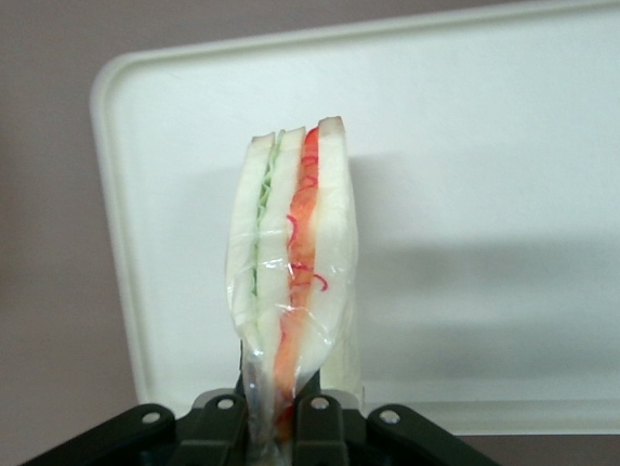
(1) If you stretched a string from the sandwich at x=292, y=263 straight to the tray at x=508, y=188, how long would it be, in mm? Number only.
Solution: 175
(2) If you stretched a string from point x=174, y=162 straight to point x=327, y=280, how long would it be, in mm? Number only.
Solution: 181
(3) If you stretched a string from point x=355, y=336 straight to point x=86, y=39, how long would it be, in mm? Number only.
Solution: 270
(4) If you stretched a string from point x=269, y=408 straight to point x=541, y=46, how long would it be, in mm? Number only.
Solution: 252
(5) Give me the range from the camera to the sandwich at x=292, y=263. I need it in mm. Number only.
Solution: 151
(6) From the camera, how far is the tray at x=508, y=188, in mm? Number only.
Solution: 260
